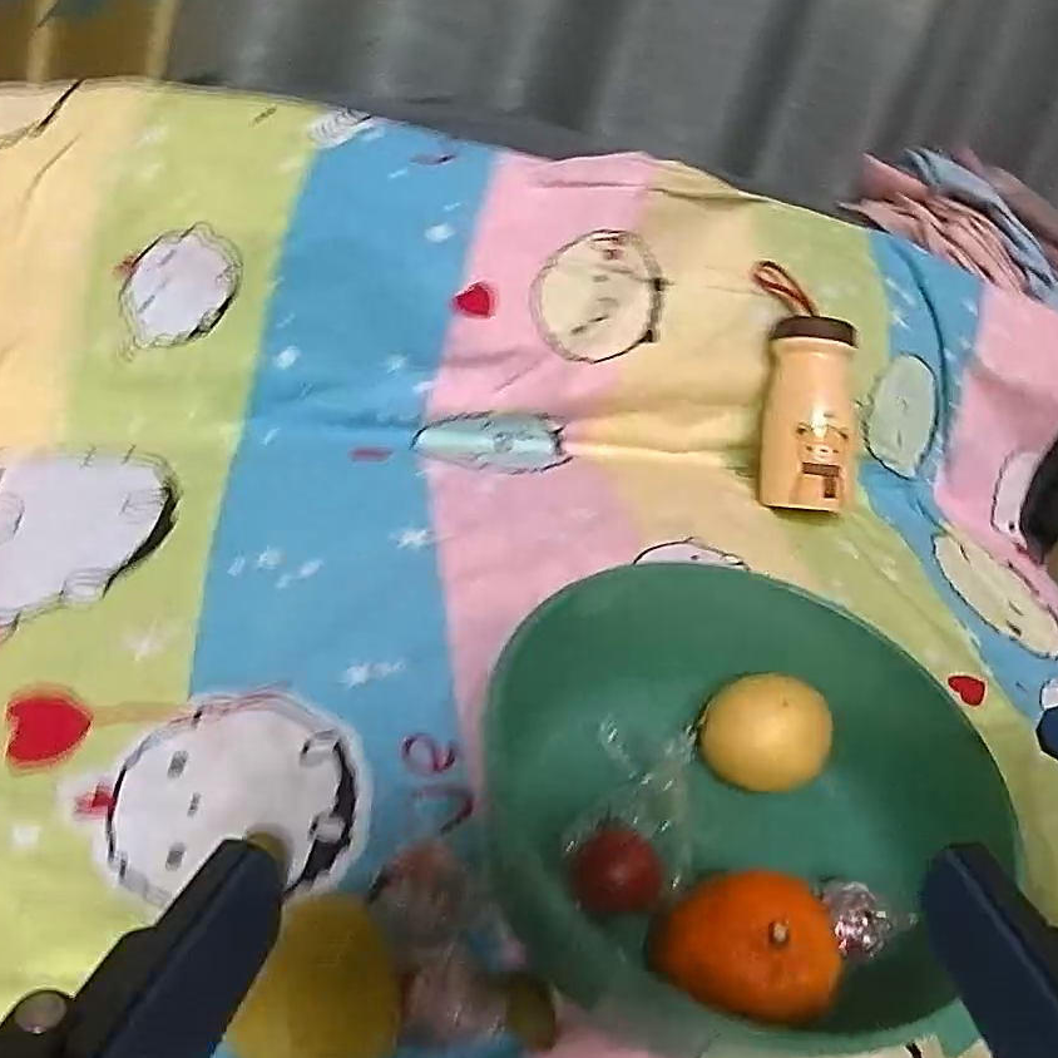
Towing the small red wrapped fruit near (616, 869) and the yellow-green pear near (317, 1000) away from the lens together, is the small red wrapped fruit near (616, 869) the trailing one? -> no
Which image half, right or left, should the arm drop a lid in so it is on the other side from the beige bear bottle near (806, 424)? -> left
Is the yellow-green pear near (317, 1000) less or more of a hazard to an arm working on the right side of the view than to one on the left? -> less
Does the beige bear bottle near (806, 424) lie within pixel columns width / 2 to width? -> yes
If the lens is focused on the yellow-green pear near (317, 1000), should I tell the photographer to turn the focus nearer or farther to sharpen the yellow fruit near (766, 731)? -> farther
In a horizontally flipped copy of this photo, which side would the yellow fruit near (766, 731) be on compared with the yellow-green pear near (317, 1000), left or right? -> left
